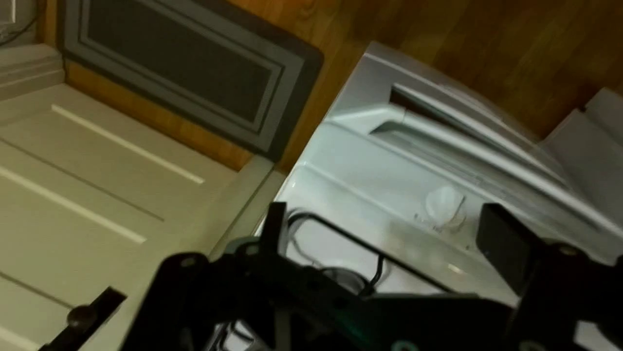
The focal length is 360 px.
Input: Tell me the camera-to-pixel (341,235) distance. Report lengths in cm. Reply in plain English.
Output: Pixel (341,235) sits about 40.7 cm away.
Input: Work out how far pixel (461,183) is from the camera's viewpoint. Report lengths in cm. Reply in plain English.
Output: About 47.4 cm from the camera.
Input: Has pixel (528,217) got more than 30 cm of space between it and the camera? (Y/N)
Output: Y
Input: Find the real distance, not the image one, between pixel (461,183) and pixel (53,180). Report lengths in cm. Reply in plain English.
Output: ~123.8 cm
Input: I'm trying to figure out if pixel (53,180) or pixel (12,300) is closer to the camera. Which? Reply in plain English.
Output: Pixel (12,300), it seems.
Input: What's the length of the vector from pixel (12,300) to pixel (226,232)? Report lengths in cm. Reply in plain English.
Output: roughly 52.6 cm
